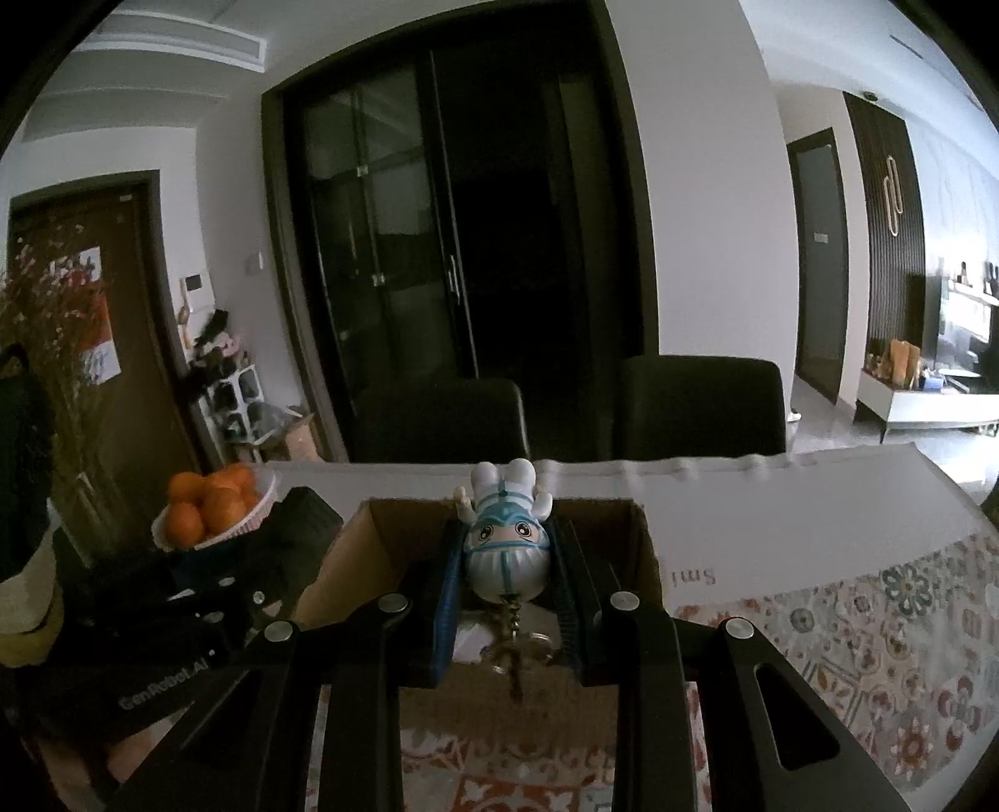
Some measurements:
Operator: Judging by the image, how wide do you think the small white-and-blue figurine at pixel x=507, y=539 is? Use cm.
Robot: The estimated width of the small white-and-blue figurine at pixel x=507, y=539 is 2.2cm.
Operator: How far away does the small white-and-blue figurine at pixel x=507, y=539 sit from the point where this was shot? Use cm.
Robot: Looking through the camera, the small white-and-blue figurine at pixel x=507, y=539 is about 10.1cm away.
